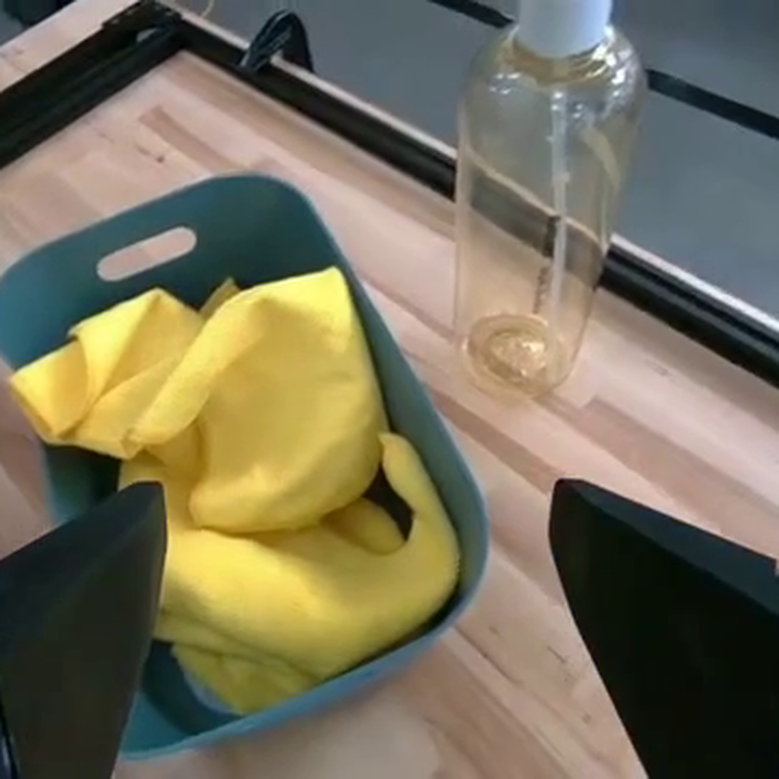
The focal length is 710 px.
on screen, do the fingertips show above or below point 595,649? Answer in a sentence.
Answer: The fingertips appear above point 595,649 in the photo.
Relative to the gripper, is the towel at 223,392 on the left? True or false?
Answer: true
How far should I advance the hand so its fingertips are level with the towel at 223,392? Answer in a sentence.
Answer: Looking down the gripper's axis, the fingertips are behind the towel at 223,392 by 21.0 cm.
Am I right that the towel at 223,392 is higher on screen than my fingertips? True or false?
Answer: True.
